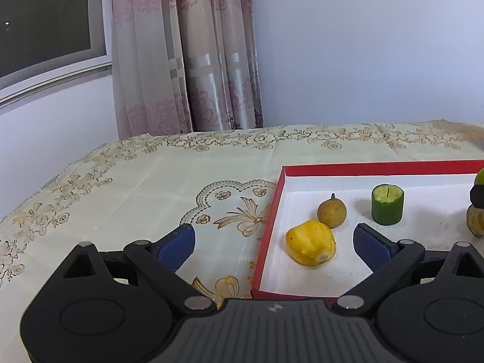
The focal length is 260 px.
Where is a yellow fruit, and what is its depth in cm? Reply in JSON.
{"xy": [310, 242], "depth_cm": 20.9}
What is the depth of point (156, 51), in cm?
70.8
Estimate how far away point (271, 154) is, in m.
0.436
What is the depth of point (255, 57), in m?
1.215
